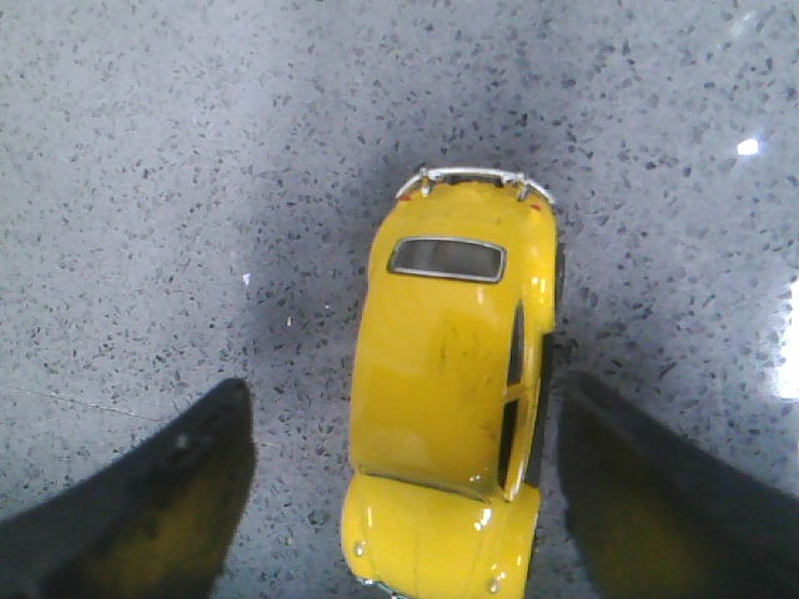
Give the lateral move that would center the gripper on the yellow beetle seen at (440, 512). right by 0.010m
Robot, how far forward along the tool axis is the yellow beetle from your fingertips? 0.015m
